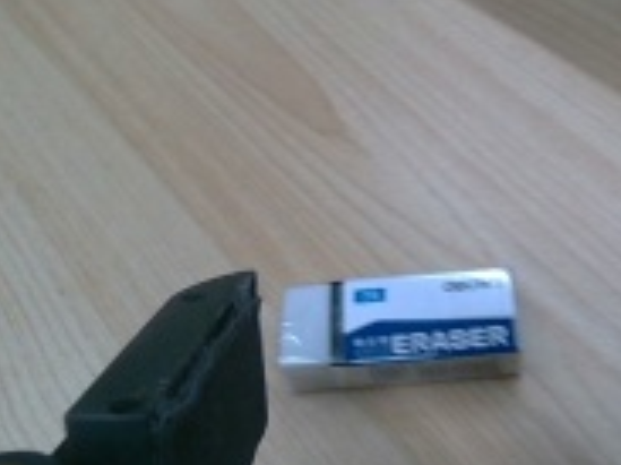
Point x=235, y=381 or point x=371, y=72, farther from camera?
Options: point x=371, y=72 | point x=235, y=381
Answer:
point x=371, y=72
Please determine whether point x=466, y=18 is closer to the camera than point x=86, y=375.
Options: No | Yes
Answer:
No
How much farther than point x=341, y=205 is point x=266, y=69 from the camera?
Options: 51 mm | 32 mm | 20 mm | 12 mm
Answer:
32 mm
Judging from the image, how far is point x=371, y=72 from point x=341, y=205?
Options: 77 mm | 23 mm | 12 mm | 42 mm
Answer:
42 mm
